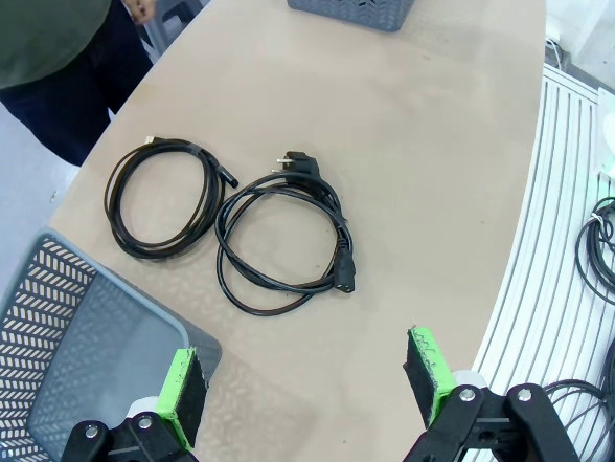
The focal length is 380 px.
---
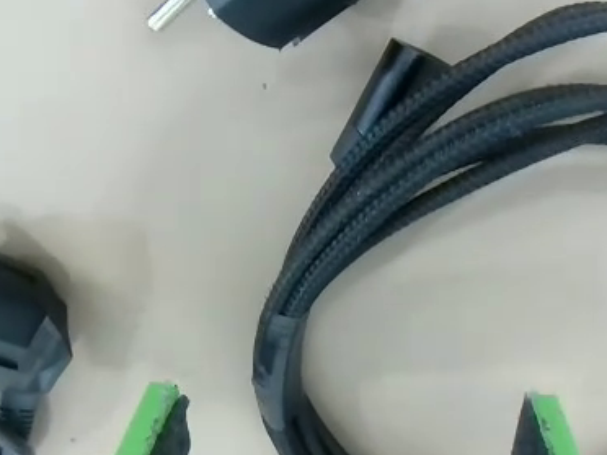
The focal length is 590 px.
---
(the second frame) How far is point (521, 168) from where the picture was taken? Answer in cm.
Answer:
13.2 centimetres.
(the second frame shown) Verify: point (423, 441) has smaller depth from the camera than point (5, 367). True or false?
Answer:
false
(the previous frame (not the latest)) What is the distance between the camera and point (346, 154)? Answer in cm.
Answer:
Close to 47.9 centimetres.
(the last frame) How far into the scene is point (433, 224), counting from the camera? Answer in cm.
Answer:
Somewhere near 14.0 centimetres.
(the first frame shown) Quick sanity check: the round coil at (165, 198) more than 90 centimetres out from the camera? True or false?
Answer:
false
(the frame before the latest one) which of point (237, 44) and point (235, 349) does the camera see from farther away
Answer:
Point (237, 44) lies farther out.
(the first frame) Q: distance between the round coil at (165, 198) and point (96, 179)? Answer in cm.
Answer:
~11.7 centimetres
